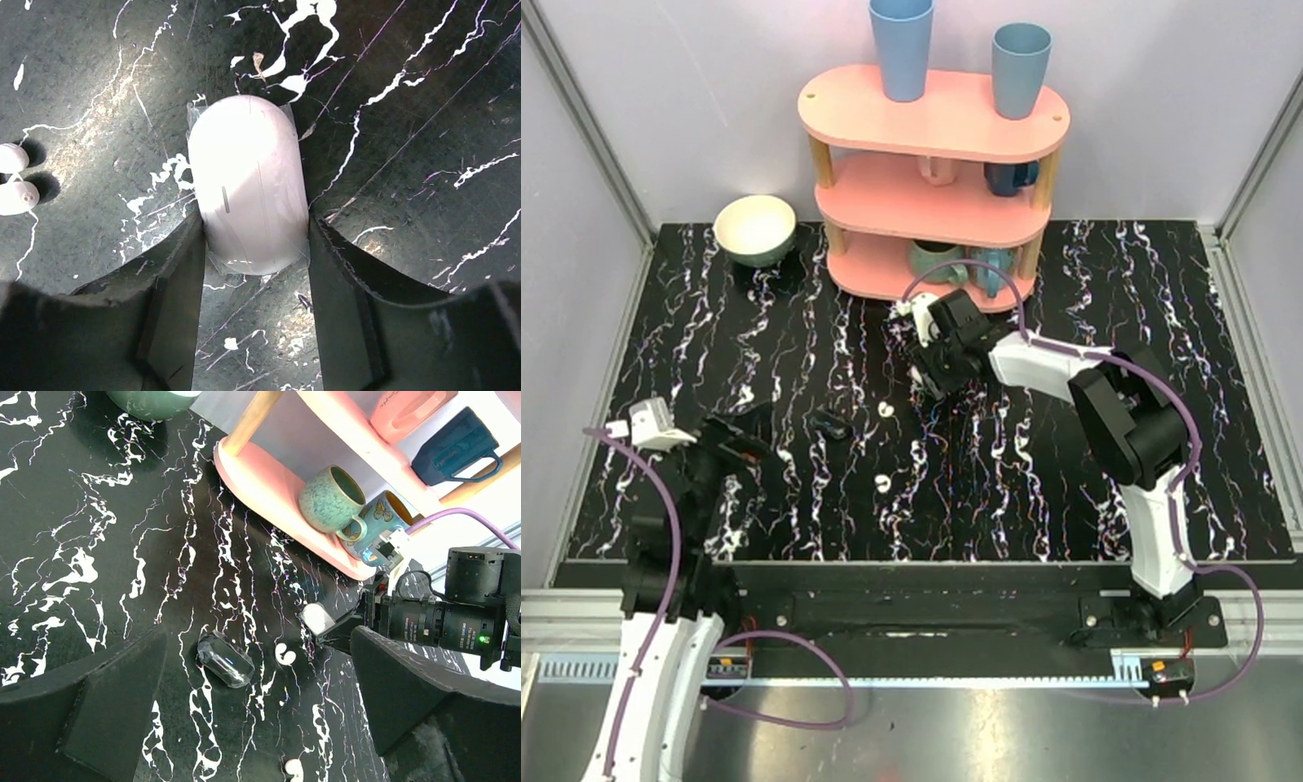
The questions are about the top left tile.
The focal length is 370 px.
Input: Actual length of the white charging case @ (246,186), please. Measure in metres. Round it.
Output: I'd guess 0.07m.
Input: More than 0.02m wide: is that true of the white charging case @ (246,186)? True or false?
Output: true
